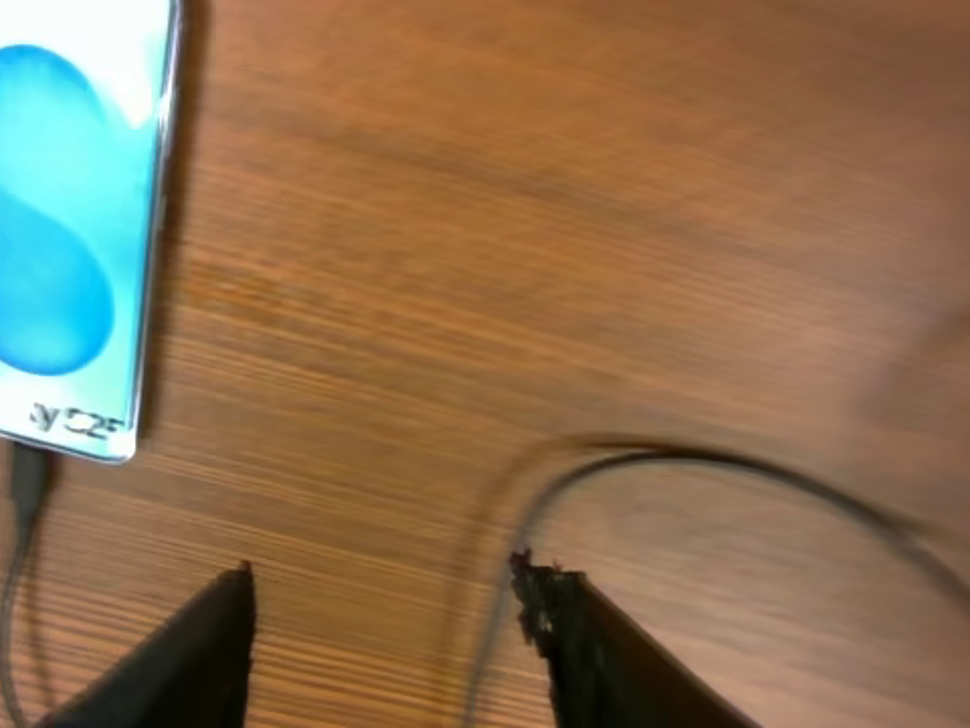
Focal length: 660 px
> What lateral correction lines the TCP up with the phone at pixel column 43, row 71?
left: 9.5cm
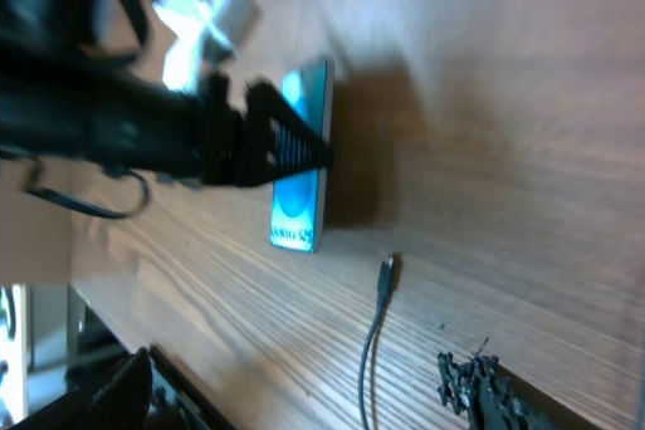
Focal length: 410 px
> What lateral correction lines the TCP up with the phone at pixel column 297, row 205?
left: 1.0cm
